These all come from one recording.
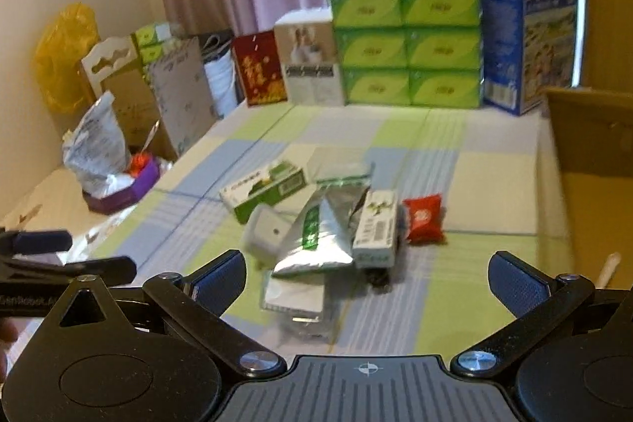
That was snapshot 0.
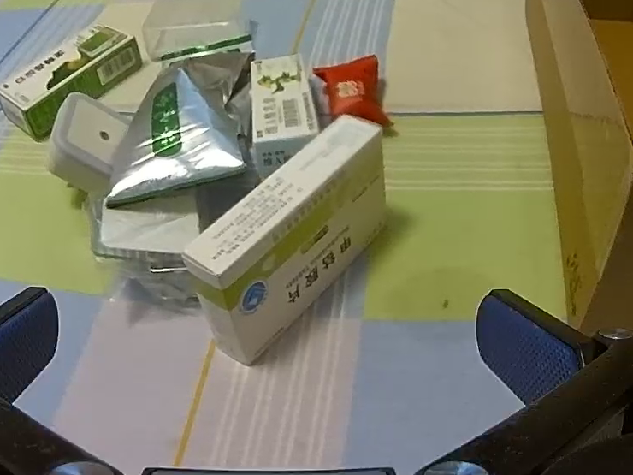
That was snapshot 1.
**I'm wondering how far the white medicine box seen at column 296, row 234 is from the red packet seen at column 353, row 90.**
16.7 centimetres

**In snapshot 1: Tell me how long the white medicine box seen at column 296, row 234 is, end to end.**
12.6 centimetres

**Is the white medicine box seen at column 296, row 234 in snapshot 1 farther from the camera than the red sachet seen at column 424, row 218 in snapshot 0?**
no

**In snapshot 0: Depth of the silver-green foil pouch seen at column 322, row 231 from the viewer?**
38.7 centimetres

